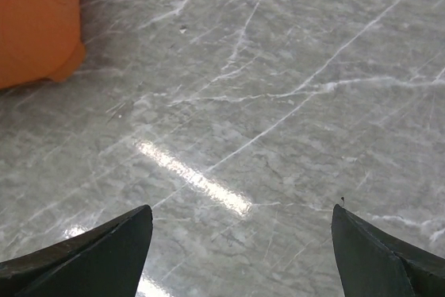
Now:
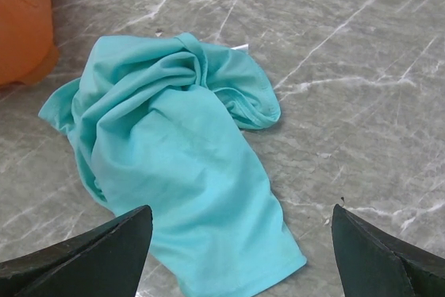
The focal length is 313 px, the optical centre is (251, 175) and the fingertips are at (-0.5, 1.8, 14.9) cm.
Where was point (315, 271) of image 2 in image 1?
[335, 280]
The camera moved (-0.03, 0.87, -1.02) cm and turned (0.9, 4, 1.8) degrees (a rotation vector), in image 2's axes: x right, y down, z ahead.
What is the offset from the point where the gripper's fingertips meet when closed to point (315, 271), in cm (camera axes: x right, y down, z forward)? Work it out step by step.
Match in image 1: (335, 280)
Lens distortion: small, but there's too little parallax to triangulate reliably
Depth by eye ≈ 34.2 cm
Right of the camera = (x − centre x) × depth / focal length = (315 − 251) × 34.2 / 313 = 7.0 cm
Down from the camera = (y − centre y) × depth / focal length = (271 − 175) × 34.2 / 313 = 10.5 cm
Offset = (right, down, depth) − fingertips = (7.0, 10.5, 34.2) − (-0.5, 1.8, 14.9) = (7.5, 8.7, 19.3) cm
Between the fingers? no
